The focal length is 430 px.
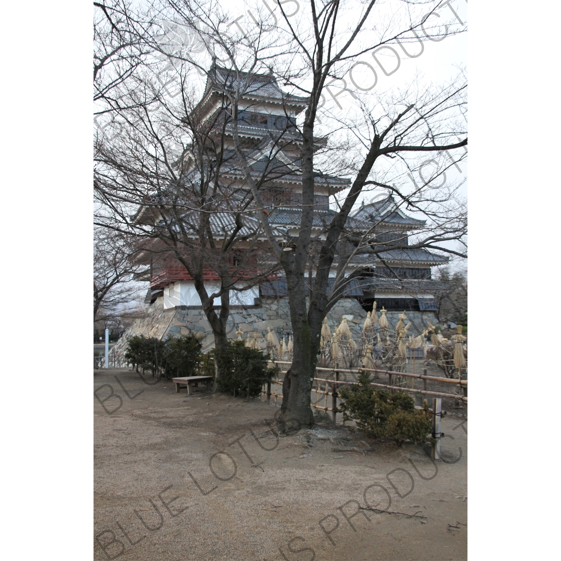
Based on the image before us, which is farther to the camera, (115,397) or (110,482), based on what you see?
(115,397)

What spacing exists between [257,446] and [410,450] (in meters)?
1.90

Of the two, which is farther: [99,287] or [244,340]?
[99,287]

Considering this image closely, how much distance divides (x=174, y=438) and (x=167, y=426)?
0.75 m

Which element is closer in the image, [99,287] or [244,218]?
[244,218]

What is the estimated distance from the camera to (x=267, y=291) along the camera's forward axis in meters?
16.4

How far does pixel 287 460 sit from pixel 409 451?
150 cm

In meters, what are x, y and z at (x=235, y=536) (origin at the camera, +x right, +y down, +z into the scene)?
(-0.33, 1.91, 3.21)

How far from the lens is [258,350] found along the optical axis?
889 centimetres

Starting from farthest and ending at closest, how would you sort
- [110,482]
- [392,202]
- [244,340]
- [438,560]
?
1. [244,340]
2. [392,202]
3. [110,482]
4. [438,560]

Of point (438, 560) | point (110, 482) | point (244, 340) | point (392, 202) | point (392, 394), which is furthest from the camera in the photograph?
point (244, 340)

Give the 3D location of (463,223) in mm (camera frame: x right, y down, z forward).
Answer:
(2261, -698, 5309)

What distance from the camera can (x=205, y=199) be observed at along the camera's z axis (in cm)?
727

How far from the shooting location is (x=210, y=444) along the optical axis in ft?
18.6

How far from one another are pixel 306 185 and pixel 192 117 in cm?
404

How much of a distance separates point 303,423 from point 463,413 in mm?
3646

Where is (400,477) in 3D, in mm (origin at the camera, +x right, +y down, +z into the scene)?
(1255, 2057, 4508)

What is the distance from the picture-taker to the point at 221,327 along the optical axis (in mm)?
9711

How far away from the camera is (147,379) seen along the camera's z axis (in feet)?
41.0

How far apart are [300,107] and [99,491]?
10.4 m

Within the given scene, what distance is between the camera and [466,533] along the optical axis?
11.0 ft

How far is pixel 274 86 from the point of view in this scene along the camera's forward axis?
9.74 meters

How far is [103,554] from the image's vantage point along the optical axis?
9.77 ft
